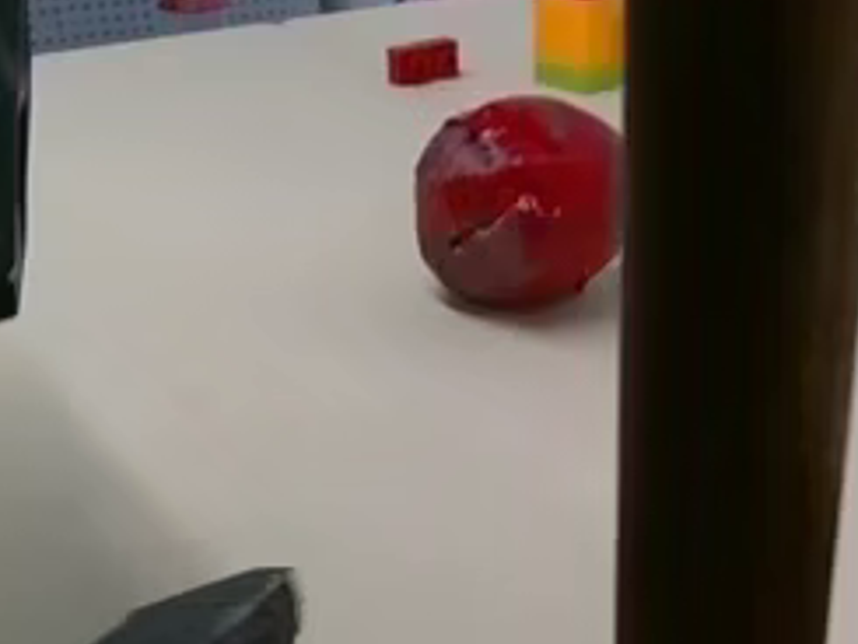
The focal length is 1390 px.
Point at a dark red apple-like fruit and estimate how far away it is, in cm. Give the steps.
Location: (523, 176)
Edge pixels: (520, 99), (520, 306)
Span in the image = 306 - 99 = 207 px
True span ~ 5.4 cm
Depth = focal length * true span / span in the image = 1390 * 5.4 / 207 = 36.3 cm
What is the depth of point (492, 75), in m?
0.620
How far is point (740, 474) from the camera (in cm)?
7.1
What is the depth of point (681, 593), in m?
0.074
